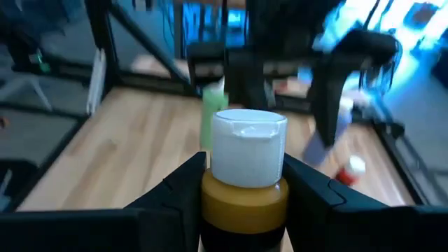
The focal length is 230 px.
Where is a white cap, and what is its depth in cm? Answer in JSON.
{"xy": [355, 166], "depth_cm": 38.6}
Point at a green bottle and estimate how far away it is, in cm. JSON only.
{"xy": [215, 99], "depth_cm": 42.0}
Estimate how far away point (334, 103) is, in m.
0.192
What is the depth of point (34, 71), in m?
0.632
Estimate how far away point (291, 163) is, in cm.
9.0
